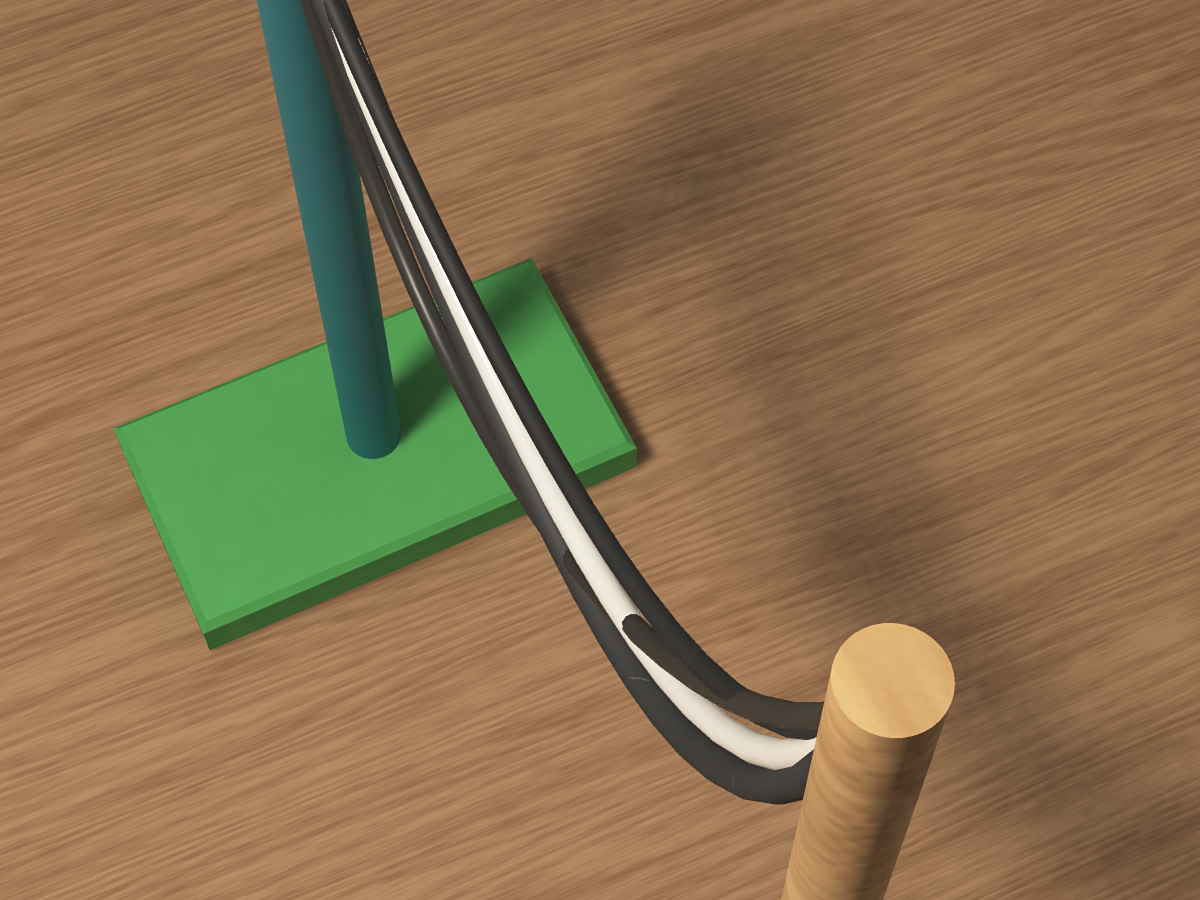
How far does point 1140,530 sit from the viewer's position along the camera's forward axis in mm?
648

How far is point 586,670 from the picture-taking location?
0.630m

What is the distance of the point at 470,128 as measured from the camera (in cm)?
71.0

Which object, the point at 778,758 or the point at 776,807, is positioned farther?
the point at 776,807

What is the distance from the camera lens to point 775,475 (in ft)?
2.154

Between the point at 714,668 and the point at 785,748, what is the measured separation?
0.034 meters

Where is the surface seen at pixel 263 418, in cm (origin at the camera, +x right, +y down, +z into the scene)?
(-9.1, -0.9, 64.8)

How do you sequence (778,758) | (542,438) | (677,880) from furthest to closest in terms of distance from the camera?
(677,880), (542,438), (778,758)

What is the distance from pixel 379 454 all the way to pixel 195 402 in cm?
5.4

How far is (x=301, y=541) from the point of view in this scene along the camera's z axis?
0.631 metres

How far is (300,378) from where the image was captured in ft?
2.145

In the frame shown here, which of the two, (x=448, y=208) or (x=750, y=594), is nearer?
(x=750, y=594)

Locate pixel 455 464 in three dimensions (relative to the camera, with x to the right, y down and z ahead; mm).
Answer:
(-39, 4, 641)

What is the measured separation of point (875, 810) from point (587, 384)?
14.34 inches

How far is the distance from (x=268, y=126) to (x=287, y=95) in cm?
21.6

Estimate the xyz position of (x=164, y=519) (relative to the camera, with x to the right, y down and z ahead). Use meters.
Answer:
(-0.115, 0.018, 0.634)

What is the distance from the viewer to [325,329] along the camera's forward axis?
0.589 meters

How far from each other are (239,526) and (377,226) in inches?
4.30

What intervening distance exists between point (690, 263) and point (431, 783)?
6.76 inches

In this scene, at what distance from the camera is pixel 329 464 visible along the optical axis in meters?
0.641

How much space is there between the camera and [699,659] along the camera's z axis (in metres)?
0.370

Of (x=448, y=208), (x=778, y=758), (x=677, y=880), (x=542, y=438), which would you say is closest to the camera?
(x=778, y=758)
